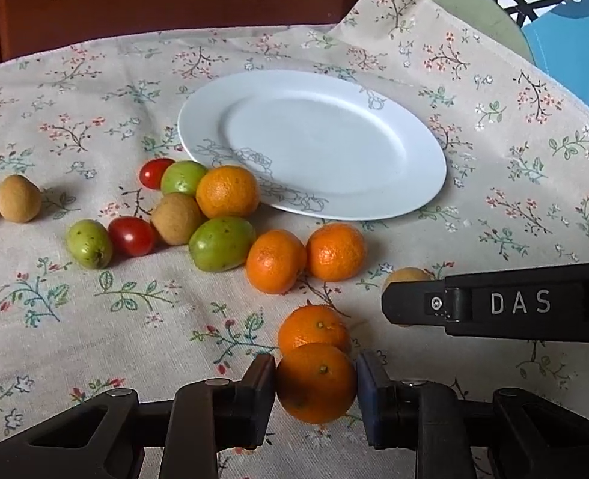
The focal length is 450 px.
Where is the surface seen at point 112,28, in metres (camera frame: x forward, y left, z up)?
(0.407, 0.193, 0.221)

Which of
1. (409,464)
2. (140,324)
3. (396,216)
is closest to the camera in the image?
(409,464)

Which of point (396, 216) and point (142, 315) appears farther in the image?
point (396, 216)

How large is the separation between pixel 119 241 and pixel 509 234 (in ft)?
0.878

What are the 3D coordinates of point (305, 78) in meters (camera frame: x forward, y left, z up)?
(0.403, -0.009, 0.151)

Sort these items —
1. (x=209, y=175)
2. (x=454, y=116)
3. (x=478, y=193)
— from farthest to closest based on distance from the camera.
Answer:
1. (x=454, y=116)
2. (x=478, y=193)
3. (x=209, y=175)

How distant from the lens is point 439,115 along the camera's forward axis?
17.03 inches

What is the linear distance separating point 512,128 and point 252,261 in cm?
31.3

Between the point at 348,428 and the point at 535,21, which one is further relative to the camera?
the point at 535,21

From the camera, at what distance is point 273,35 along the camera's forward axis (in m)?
0.492

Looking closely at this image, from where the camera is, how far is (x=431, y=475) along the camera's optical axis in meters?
0.063

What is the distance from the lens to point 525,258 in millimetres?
292

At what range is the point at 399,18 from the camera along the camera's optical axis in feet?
1.580

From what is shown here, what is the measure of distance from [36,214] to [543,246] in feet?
1.171

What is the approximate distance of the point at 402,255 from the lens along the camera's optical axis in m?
0.272

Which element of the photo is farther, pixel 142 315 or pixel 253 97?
pixel 253 97

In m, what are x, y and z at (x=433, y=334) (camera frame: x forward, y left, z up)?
(0.229, -0.074, -0.051)

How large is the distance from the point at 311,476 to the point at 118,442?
11.2 cm

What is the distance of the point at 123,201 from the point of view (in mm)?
264

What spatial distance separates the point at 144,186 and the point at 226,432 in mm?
203

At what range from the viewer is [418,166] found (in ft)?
1.091

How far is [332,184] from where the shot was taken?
1.006 feet

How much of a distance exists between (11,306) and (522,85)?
444 millimetres
